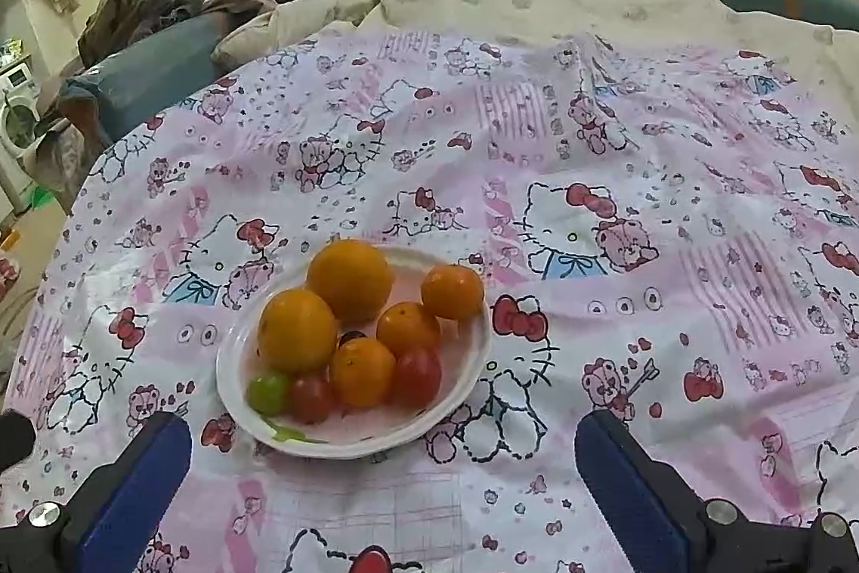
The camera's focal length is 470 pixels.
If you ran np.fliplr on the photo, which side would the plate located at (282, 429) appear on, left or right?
Right.
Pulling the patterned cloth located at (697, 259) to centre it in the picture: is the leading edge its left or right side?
Left.
